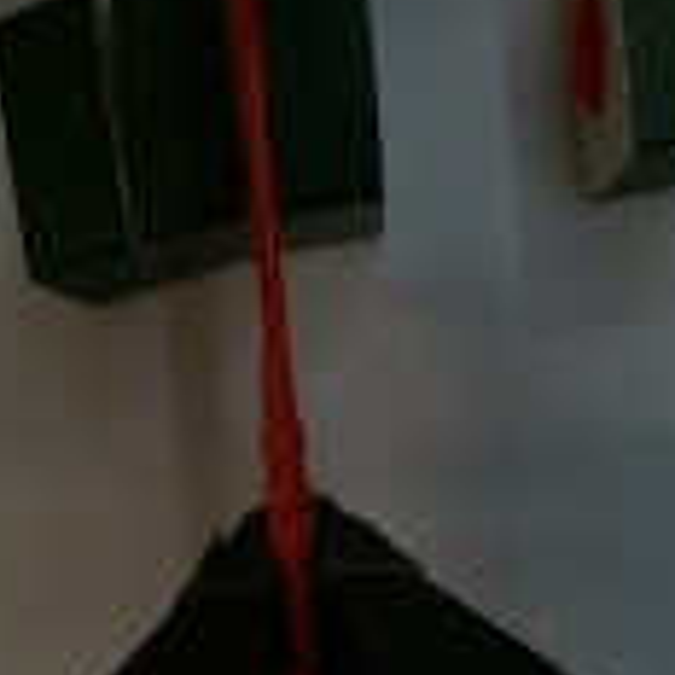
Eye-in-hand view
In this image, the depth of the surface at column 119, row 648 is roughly 197 mm.
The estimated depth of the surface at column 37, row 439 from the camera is 202 mm.
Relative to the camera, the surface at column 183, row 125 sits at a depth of 162 mm.
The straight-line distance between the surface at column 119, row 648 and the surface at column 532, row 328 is 104 mm.
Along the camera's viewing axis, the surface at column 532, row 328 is 196 mm out.
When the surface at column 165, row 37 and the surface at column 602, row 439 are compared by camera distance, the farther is the surface at column 602, row 439.
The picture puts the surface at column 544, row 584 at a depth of 193 mm.
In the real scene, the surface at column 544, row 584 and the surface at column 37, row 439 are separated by 114 mm, point to point.
